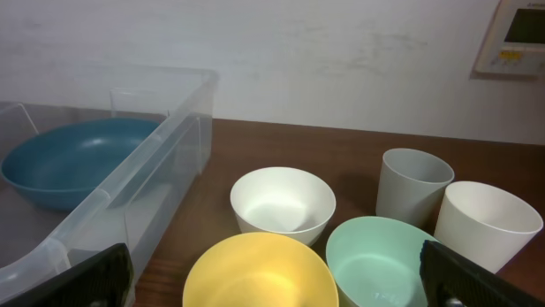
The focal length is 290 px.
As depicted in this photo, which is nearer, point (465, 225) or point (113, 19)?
point (465, 225)

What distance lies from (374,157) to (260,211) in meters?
0.26

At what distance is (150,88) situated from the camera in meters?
0.45

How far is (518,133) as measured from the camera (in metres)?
0.59

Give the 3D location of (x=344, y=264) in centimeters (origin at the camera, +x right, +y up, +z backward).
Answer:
(7.5, -11.6, -29.7)

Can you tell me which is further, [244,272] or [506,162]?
[506,162]

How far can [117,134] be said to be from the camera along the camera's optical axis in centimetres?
45.3

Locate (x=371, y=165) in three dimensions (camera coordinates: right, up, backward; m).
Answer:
(0.169, -0.021, -0.490)

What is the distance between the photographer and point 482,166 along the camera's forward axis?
50.9 centimetres

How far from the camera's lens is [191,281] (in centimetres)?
22.6

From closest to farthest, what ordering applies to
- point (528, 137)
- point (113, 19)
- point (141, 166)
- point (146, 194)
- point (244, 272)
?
point (141, 166), point (146, 194), point (244, 272), point (113, 19), point (528, 137)

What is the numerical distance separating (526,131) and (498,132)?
0.172ft

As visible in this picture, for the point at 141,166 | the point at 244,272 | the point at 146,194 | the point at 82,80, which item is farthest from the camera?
the point at 82,80

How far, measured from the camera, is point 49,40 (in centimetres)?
58.1

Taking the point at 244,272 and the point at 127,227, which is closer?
the point at 127,227

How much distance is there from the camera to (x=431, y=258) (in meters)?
0.09

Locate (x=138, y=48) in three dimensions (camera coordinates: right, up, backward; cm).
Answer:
(-27.1, 21.2, -57.3)

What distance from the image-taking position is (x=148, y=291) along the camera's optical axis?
0.26 metres

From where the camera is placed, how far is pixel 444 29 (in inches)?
20.03

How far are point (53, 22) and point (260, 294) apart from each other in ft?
2.14

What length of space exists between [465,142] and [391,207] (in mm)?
374

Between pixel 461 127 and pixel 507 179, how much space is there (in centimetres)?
15.1

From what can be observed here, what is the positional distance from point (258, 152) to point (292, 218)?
0.591 ft
